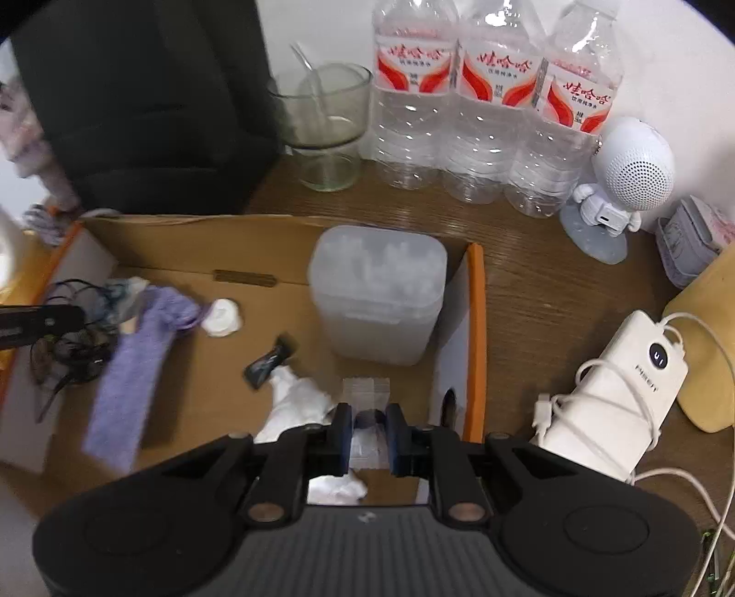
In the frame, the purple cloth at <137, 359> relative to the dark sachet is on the left.
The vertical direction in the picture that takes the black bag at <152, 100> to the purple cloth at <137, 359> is down.
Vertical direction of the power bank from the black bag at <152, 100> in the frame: down
